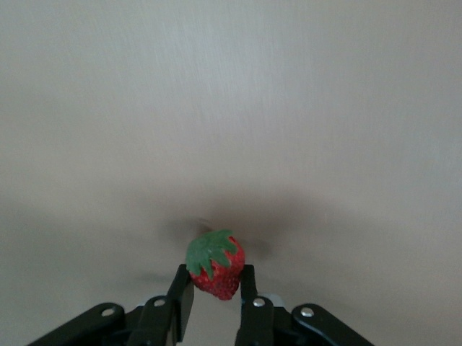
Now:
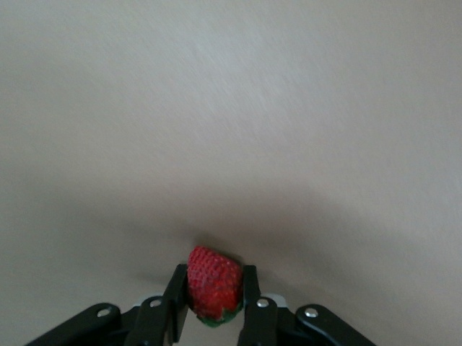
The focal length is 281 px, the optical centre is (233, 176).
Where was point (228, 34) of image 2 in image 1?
out of view
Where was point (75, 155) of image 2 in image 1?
[125, 84]
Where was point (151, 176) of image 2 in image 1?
[206, 97]
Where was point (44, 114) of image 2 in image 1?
[88, 44]
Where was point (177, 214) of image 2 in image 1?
[236, 134]
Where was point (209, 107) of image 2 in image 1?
[261, 19]
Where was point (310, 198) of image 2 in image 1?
[368, 102]
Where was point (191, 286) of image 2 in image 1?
moved
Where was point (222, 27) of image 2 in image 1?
out of view
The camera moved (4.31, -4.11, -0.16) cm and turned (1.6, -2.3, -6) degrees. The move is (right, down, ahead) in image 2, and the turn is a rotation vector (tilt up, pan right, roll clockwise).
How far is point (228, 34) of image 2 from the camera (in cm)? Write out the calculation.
Same point in image 1: out of view, so can't triangulate
Depth ≈ 15.0 cm
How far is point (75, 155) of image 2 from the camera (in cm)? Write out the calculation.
Same point in image 1: (125, 84)
Lens distortion: small
With the camera's turn undone = (125, 84) rotated by (-1.6, 2.3, 6) degrees = (148, 84)
Parallax in x = 148 - 75 = 73 px
Pixels from centre = 148 - 233 = -85 px
Depth = (focal length * move right - pixels from centre * move ahead) / parallax = (281 * 4.31 - (-85) * (-0.16)) / 73 = (1211.11 - 13.6) / 73 = 1197.51 / 73 = 16.4 cm
